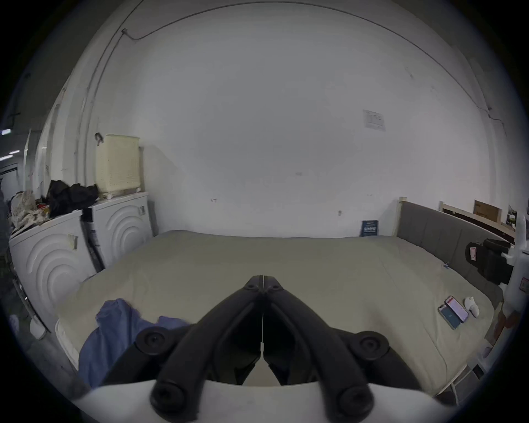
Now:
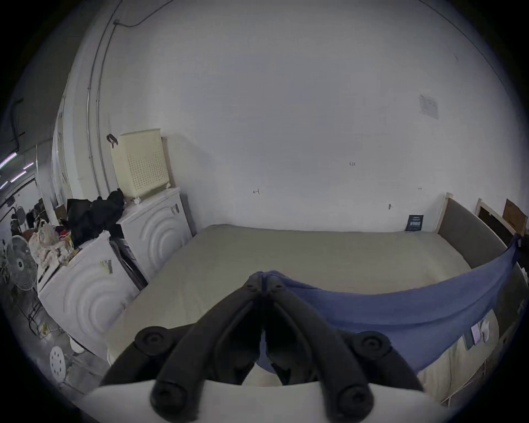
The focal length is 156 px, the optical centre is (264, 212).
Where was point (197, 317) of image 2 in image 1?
[141, 293]
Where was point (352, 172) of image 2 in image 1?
[299, 181]
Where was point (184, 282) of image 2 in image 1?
[138, 268]
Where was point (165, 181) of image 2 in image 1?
[136, 185]
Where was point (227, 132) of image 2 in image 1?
[194, 146]
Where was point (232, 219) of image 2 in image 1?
[192, 226]
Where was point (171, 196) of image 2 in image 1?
[139, 197]
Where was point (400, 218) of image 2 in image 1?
[353, 224]
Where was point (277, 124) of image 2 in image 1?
[235, 140]
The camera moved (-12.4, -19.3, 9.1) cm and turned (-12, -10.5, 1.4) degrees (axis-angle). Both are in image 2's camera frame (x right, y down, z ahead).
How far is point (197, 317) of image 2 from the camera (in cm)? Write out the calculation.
In image 1: (141, 293)
Lens distortion: too large to triangulate
Estimated depth ≈ 49.9 cm
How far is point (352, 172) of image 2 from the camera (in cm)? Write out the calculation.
In image 1: (299, 181)
Lens distortion: too large to triangulate
Estimated depth ≈ 87.2 cm
